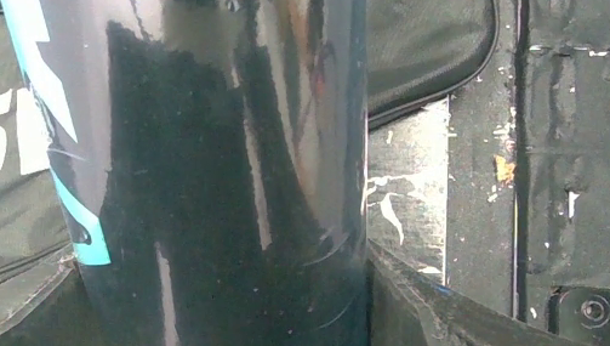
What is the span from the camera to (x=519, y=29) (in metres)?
0.276

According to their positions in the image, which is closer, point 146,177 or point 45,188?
point 146,177

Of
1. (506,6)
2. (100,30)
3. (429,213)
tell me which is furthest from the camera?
(506,6)

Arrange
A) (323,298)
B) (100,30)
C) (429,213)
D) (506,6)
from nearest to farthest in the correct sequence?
(100,30), (323,298), (429,213), (506,6)

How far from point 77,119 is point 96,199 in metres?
0.014

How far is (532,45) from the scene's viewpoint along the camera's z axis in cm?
27.3

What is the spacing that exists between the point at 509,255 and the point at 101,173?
0.742 ft

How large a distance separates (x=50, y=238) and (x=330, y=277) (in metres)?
0.218

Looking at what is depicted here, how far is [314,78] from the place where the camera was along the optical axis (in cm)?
7.9

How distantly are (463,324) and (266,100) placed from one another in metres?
0.049

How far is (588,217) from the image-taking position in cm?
25.8

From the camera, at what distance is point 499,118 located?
10.68 inches

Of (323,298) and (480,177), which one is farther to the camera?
(480,177)

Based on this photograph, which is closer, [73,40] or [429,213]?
[73,40]

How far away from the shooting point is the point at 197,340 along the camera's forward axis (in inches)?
3.60

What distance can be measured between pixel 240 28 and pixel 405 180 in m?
0.201

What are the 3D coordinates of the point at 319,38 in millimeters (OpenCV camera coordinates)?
(2, -19, 77)

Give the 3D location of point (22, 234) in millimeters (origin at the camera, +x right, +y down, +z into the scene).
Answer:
(-150, 33, 263)

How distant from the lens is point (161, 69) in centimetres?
7.0

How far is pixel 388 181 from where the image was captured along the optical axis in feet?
0.860

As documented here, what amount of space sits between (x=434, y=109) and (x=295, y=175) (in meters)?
0.194

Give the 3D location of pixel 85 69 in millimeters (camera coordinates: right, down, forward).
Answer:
(-31, -14, 71)

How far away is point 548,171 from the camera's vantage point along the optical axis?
0.866 ft
